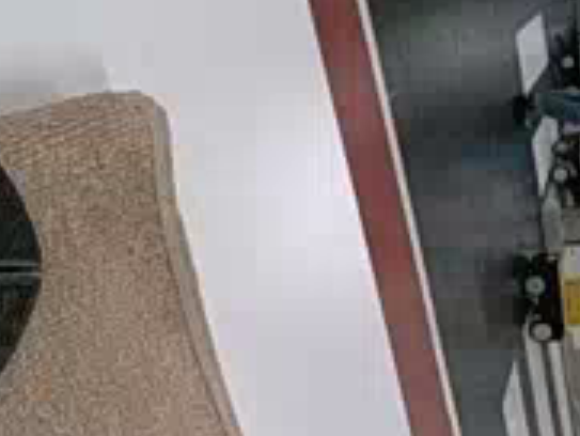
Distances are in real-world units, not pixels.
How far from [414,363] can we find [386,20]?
1.420 m

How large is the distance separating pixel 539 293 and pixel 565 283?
0.640 ft

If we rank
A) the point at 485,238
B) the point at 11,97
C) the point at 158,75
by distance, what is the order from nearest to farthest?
the point at 11,97 → the point at 158,75 → the point at 485,238

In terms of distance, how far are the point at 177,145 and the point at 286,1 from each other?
14.5cm

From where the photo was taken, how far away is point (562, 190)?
6.607 metres

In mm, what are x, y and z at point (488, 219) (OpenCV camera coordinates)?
(1224, 15, 4338)

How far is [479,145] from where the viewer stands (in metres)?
4.324

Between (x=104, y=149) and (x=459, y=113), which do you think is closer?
(x=104, y=149)

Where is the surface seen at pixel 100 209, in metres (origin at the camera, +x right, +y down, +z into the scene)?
(-0.066, -0.003, 0.241)

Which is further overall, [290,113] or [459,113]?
[459,113]

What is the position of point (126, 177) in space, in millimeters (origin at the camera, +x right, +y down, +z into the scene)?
(-58, -14, 248)

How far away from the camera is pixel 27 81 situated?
0.754 ft

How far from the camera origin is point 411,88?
3213mm

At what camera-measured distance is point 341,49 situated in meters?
2.450

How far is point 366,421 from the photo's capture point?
1.415 ft

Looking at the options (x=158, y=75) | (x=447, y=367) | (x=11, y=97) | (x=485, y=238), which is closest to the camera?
(x=11, y=97)

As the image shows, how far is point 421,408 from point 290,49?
8.449 ft

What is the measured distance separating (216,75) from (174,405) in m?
0.152

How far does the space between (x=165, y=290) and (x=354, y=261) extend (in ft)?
0.641

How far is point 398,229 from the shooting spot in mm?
2779

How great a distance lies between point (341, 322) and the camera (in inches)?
16.33

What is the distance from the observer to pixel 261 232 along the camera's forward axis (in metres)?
0.344

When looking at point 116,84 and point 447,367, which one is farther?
point 447,367
